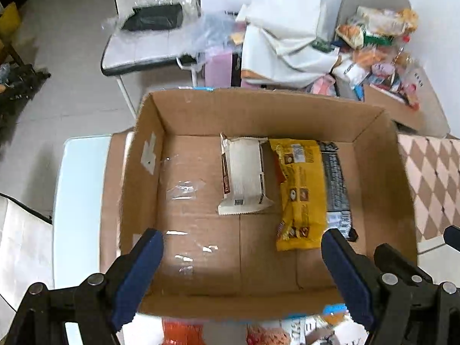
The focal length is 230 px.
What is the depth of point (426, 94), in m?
0.745
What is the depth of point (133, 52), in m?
0.781
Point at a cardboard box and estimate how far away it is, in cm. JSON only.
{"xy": [221, 269], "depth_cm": 29.4}
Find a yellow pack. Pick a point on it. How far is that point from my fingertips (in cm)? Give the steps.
Where the fingertips would meet: at (240, 226), depth ≈ 13.1 cm
Yellow pack: at (304, 224), depth ≈ 29.2 cm
Forward = object depth − fingertip depth = 29.2 − 13.1 = 16.1 cm
Right of the fingertips ≈ 8.2 cm
Down from the fingertips ≈ 4.2 cm
Distance = √(forward² + right² + down²) = √(16.1² + 8.2² + 4.2²) = 18.5 cm
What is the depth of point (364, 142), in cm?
34.4
